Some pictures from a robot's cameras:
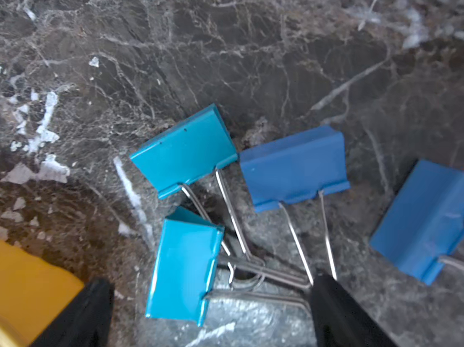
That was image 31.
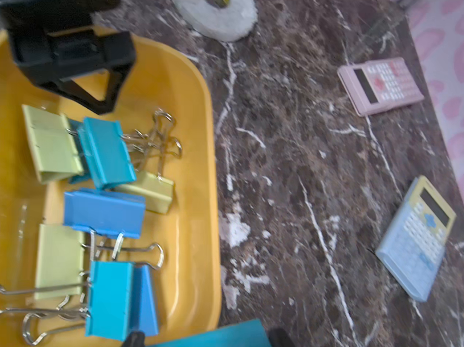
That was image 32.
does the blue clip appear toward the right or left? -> Left.
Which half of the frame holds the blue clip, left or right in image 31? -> Right.
